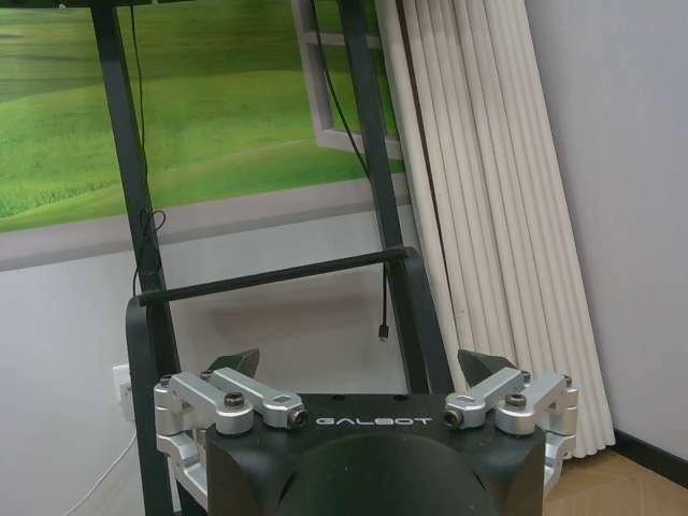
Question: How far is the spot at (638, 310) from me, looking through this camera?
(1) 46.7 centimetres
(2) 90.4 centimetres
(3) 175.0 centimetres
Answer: 2

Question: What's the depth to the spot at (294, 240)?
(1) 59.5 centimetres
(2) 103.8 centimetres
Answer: 2

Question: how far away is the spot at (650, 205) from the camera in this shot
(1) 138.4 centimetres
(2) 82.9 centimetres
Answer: 2

